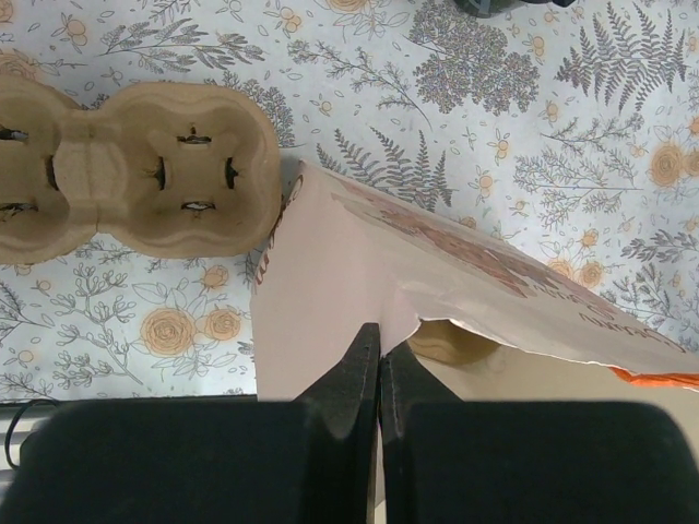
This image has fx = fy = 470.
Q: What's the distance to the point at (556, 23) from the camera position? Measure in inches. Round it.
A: Around 16 in
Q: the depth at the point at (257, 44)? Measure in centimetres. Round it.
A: Around 36 cm
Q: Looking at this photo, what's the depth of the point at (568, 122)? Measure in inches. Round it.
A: Around 17 in
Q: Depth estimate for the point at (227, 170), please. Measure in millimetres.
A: Around 340 mm
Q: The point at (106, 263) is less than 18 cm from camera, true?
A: No
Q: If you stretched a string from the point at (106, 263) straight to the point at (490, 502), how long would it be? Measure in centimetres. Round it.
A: Around 38 cm
